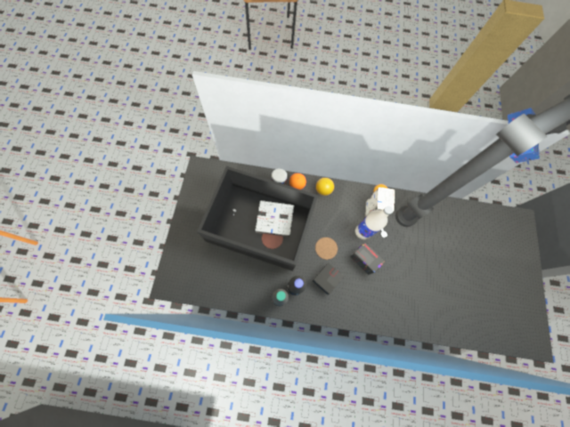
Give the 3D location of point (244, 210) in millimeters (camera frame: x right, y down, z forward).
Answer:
(-184, -14, 1350)

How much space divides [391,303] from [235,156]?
130.2 cm

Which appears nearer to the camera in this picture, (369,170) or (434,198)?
(434,198)

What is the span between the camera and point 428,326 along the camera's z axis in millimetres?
1230

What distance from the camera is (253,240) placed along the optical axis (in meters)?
1.307

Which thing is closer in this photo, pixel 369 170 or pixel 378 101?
pixel 378 101

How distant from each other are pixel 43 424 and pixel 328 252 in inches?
65.76

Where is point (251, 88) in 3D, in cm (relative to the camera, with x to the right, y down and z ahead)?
(-15.1, -56.8, 134.6)

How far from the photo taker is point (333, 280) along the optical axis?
1220 millimetres

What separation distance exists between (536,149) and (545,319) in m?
0.729

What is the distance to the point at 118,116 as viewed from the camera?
2380 millimetres

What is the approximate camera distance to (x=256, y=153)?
74.45 inches

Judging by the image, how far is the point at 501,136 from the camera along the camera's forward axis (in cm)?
78.2

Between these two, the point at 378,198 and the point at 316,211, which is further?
the point at 316,211

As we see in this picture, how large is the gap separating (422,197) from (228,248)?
0.824m

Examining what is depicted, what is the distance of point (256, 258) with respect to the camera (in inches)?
50.13

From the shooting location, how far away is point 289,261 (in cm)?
111.8
